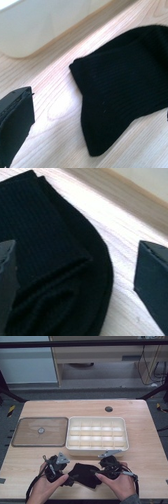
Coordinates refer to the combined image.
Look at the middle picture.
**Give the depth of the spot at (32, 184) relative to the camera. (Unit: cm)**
16.7 cm.

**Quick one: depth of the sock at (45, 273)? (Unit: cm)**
14.6 cm.

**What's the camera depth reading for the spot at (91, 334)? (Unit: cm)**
14.6 cm.

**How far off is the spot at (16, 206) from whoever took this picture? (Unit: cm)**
16.2 cm.

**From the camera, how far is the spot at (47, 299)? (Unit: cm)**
13.9 cm.

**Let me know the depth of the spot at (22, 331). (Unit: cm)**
13.4 cm.

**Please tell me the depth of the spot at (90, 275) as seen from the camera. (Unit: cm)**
15.3 cm.

